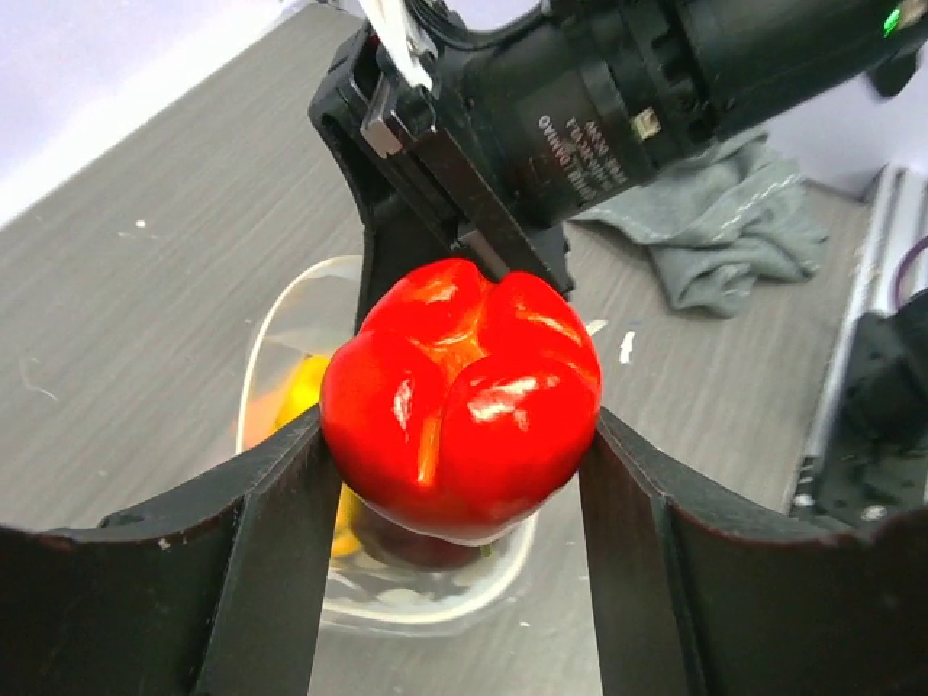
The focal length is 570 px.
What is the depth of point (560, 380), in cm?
11.1
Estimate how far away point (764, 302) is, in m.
0.50
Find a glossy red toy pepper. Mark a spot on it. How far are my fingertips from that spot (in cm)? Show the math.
Where the fingertips would meet: pixel (456, 415), depth ≈ 14.9 cm
Glossy red toy pepper: pixel (458, 405), depth ≈ 10.7 cm
Ahead = object depth - fingertip depth = 10.7 - 14.9 = -4.2 cm
Right of the fingertips ≈ 0.1 cm
Down from the fingertips ≈ -0.7 cm
Total distance = √(ahead² + right² + down²) = √((-4.2)² + 0.1² + (-0.7)²) = 4.3 cm
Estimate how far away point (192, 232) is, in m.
0.52
